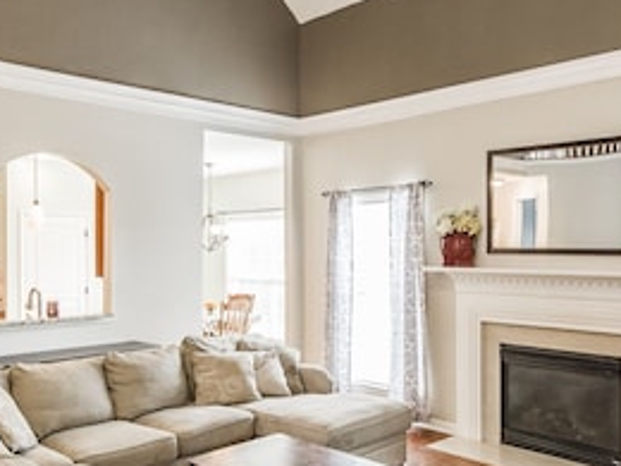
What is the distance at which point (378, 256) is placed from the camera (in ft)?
21.0

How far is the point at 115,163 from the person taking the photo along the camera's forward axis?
5.27 metres

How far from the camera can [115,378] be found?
13.9ft

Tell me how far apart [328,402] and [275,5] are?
13.4 feet

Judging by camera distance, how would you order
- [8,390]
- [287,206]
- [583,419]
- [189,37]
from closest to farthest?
[8,390], [583,419], [189,37], [287,206]

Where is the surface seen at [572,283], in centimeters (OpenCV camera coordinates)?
(190, 37, 494)

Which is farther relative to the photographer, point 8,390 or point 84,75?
point 84,75

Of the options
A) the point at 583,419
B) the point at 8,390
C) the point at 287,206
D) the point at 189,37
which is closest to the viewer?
the point at 8,390

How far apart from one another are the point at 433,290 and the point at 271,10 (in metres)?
3.19

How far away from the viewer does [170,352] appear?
4.65 meters

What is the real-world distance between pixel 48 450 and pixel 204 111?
3443mm

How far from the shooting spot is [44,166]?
6626 millimetres

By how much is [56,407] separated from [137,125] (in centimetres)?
252

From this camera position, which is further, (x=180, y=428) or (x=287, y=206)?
(x=287, y=206)

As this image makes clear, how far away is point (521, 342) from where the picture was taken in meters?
5.24

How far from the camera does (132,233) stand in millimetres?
5388

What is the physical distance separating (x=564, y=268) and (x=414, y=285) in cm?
129

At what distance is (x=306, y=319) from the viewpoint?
6.86 meters

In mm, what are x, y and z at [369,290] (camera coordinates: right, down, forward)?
(550, 567, 6467)

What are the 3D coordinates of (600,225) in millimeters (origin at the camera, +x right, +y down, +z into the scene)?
(2075, -46, 4894)

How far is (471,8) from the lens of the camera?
5.60 metres

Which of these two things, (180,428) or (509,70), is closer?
(180,428)

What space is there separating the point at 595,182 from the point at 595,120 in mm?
456
